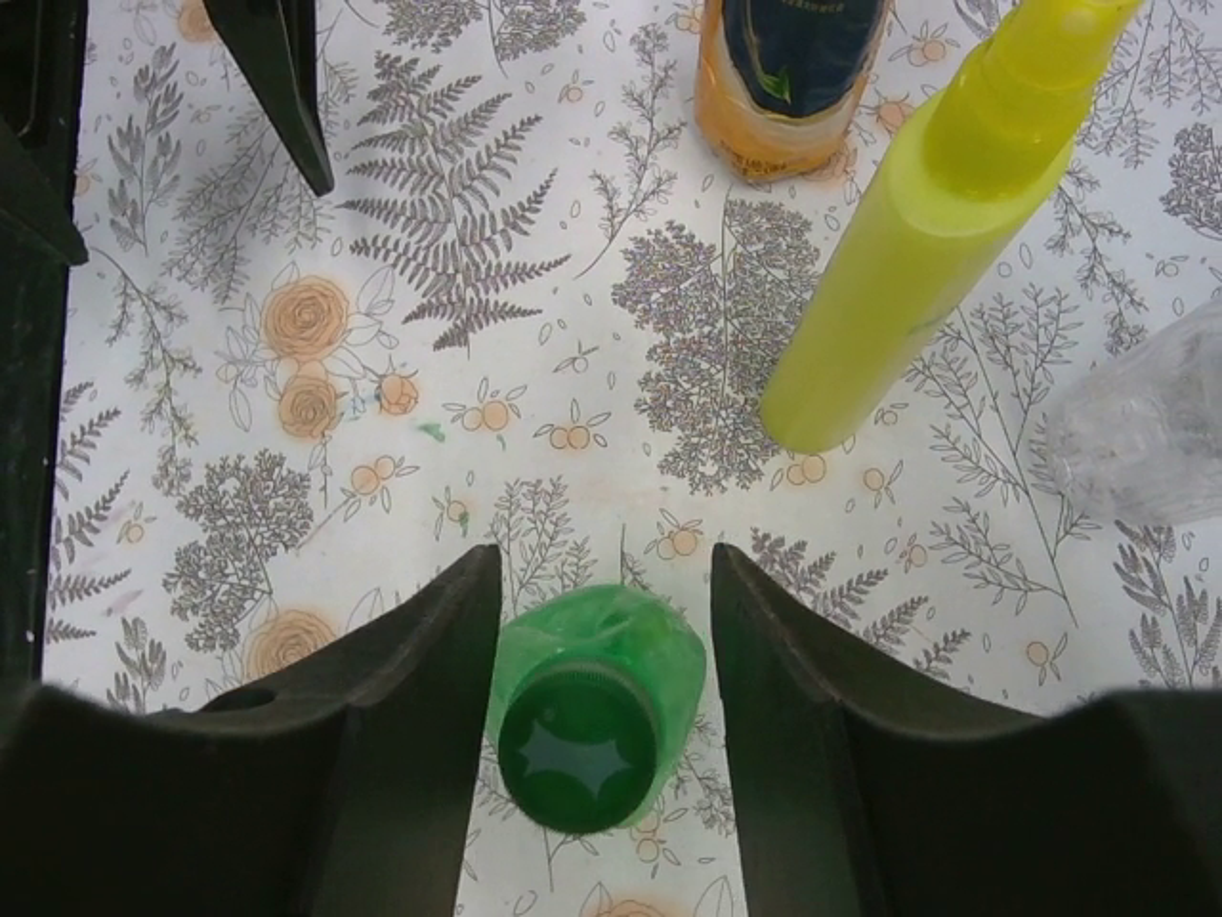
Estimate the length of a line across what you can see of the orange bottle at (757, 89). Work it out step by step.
True span ~ 6.5 cm
Endpoints: (697, 89), (863, 89)
Span in pixels = 863 - 697 = 166 px
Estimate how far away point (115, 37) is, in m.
0.37
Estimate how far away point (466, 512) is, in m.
0.31
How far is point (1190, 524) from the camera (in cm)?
28.8
